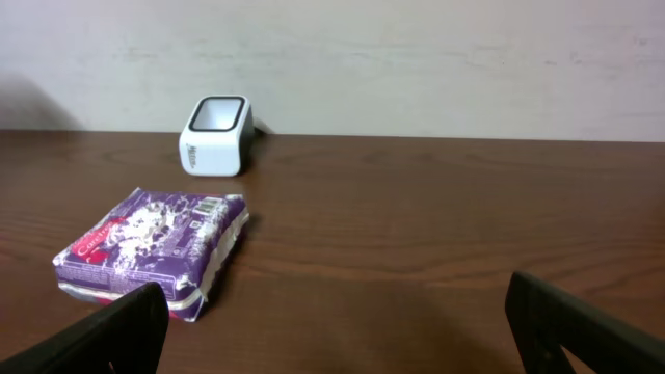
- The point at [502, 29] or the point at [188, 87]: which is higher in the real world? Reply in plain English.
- The one that's higher is the point at [502, 29].
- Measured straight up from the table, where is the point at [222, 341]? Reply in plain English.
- The point at [222, 341] is 0.0 inches above the table.
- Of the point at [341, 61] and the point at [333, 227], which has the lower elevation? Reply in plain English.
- Of the point at [341, 61] and the point at [333, 227], the point at [333, 227] is lower.
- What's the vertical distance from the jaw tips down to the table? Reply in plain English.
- The tool tip's height over the table is 6.4 inches.
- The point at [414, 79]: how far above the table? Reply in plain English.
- Measured up from the table, the point at [414, 79] is at 4.0 inches.
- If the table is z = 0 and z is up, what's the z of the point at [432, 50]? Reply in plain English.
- Relative to the table, the height of the point at [432, 50] is 5.7 inches.
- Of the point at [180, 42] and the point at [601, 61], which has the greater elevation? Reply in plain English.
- The one that's higher is the point at [180, 42].
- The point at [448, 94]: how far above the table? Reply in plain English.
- The point at [448, 94] is 3.0 inches above the table.
